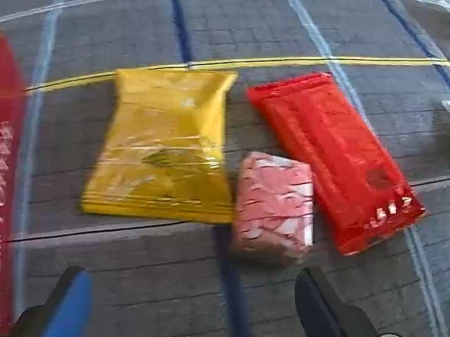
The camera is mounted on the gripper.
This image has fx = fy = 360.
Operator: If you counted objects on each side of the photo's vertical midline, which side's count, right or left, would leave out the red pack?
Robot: Left
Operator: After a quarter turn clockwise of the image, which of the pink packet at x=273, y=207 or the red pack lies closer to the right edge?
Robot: The red pack
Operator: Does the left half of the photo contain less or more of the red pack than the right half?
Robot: Less
